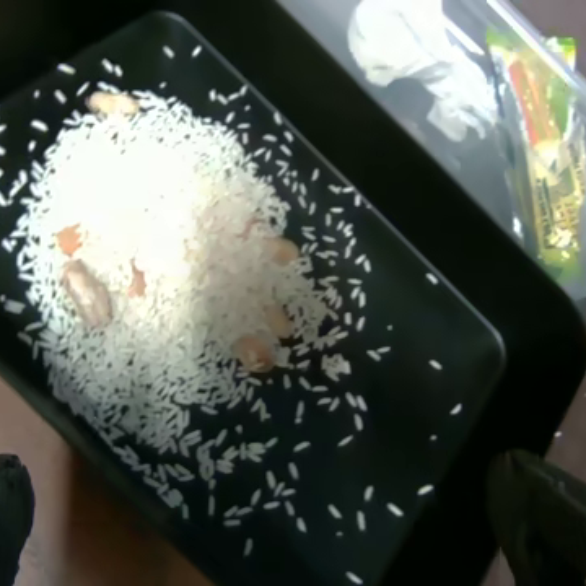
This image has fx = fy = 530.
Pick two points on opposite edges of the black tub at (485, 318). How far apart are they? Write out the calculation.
Real size ≈ 18.8 cm
Edge pixels: (54, 425), (370, 99)
Size in pixels = √((370 - 54)² + (425 - 99)²) = 454 px
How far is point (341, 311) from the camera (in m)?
0.24
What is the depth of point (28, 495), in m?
0.10
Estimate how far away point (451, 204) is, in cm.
24.1
